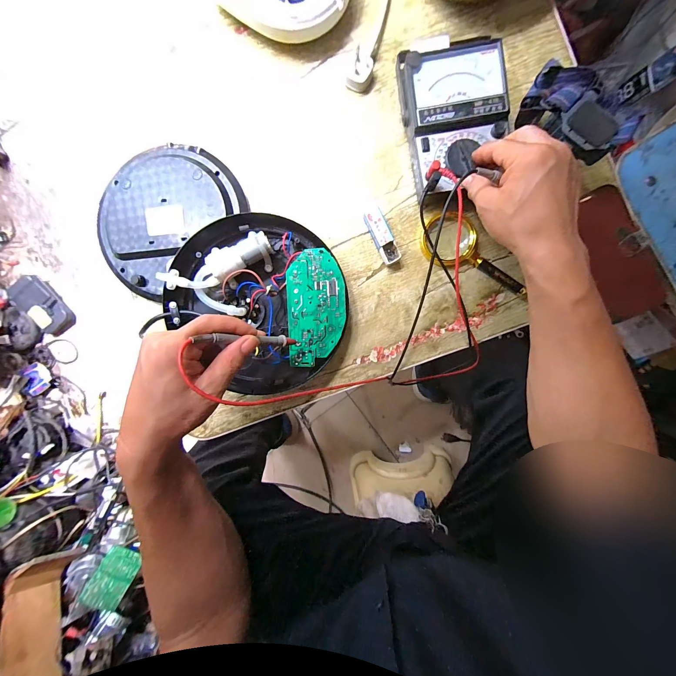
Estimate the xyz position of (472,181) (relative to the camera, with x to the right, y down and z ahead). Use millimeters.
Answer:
(153, -178, 329)

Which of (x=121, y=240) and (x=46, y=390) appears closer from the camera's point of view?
(x=121, y=240)

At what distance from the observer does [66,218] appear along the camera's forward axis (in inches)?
37.43

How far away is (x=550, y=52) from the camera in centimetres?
37.5

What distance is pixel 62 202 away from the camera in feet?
3.110

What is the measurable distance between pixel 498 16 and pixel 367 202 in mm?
290

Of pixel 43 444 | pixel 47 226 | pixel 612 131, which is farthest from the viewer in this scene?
pixel 47 226

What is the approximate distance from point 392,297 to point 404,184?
15.2 centimetres

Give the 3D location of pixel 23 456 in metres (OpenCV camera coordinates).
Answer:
(-0.867, 0.327, 0.801)

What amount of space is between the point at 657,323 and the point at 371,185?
2.037 feet

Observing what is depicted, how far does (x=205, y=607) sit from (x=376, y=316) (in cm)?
37.4

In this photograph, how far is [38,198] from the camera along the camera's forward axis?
914 millimetres

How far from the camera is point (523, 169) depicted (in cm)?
26.4

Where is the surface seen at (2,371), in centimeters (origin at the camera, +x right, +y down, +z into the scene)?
(-100.5, 10.1, 87.1)

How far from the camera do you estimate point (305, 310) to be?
0.366 m

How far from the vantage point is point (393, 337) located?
39.6 cm

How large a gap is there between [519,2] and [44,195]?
1.284m

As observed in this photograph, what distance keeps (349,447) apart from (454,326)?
622 mm

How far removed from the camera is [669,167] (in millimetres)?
378

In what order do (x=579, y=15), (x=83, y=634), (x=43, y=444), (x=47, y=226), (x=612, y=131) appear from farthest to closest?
(x=47, y=226) → (x=43, y=444) → (x=83, y=634) → (x=579, y=15) → (x=612, y=131)

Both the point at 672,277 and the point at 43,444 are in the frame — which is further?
the point at 43,444

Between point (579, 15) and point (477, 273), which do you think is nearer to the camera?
point (477, 273)

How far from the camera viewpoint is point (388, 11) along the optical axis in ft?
1.279
